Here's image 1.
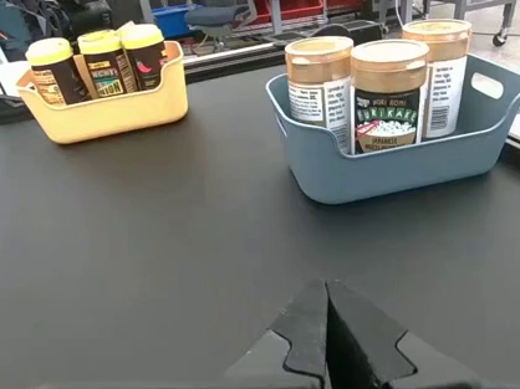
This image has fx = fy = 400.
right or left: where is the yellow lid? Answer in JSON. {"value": "left"}
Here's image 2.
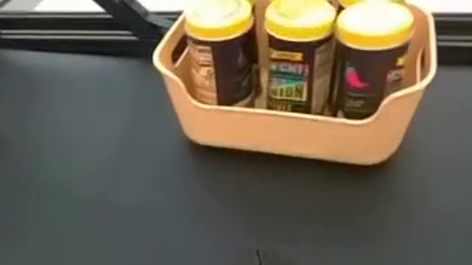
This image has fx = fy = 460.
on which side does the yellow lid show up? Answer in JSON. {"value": "right"}
